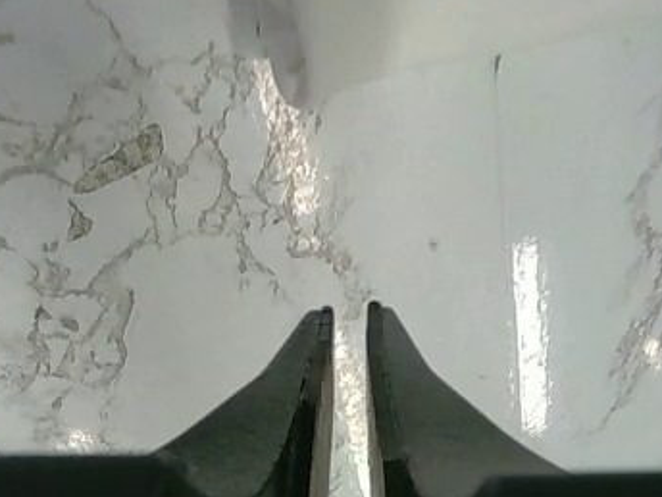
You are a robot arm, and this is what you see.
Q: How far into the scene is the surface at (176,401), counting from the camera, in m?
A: 0.243
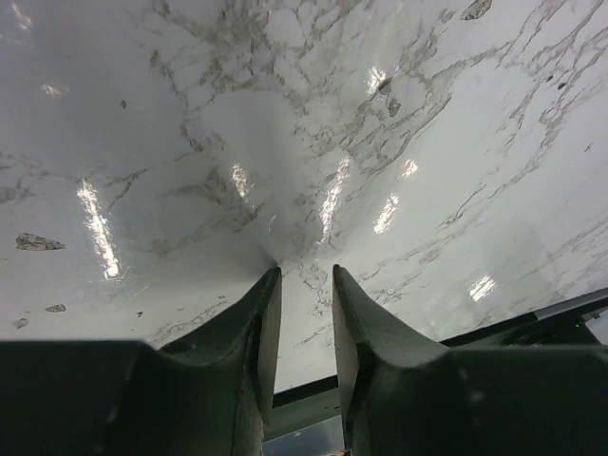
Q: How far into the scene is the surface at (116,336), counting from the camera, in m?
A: 0.147
